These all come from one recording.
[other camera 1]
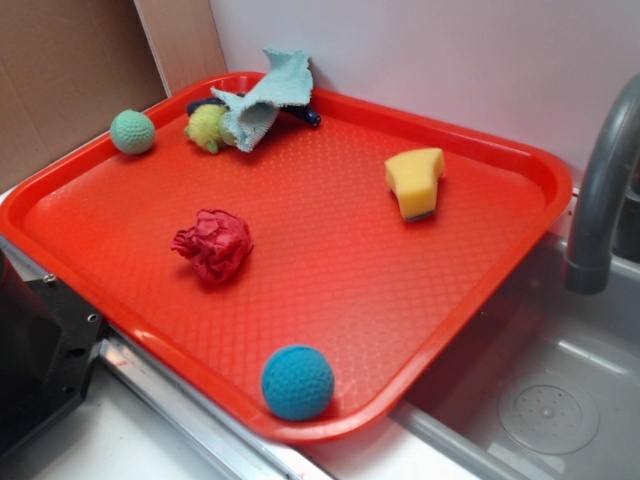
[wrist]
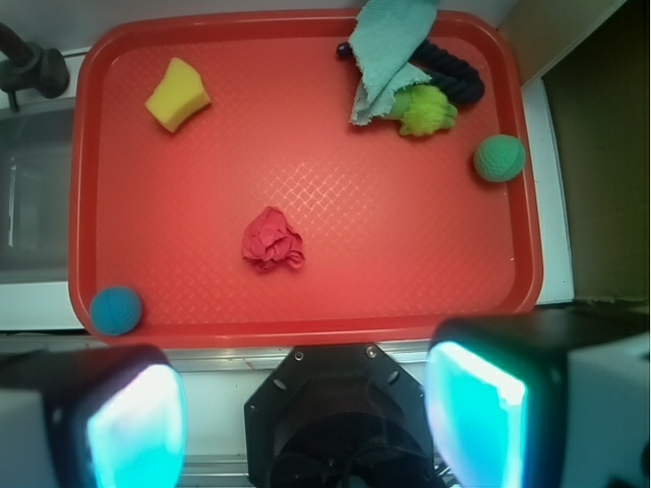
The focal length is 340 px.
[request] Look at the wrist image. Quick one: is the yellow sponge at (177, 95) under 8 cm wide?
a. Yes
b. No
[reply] a.
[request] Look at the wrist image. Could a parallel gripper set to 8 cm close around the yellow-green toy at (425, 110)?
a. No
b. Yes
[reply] b.
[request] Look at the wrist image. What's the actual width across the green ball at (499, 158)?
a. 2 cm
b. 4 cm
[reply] b.
